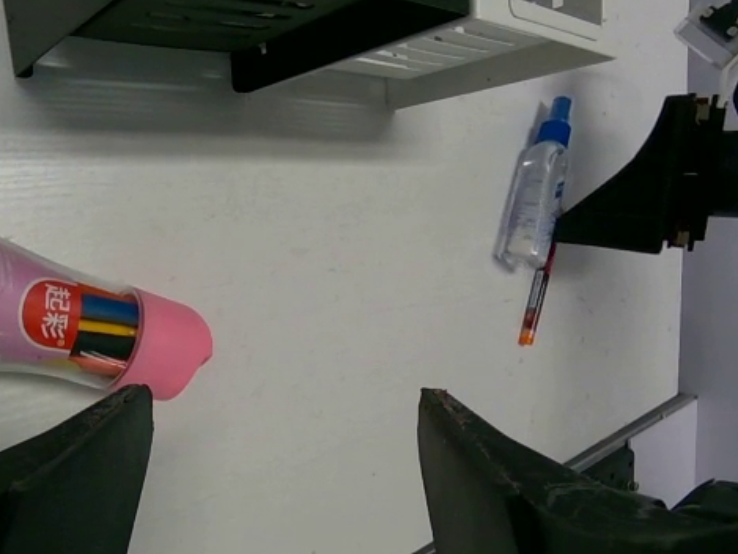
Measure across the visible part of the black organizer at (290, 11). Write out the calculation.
Real span ≈ 15.9 cm
Edges: (7, 20), (452, 20)
Apparent span = 452 - 7 = 445 px
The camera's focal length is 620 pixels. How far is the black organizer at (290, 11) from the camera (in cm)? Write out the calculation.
Depth = focal length · real span / apparent span = 620 · 15.9 / 445 = 22.2 cm
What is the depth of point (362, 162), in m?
0.353
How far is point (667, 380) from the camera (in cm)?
68.4
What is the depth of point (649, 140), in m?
0.405
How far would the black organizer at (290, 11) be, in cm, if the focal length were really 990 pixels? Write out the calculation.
Depth = focal length · real span / apparent span = 990 · 15.9 / 445 = 35.4 cm
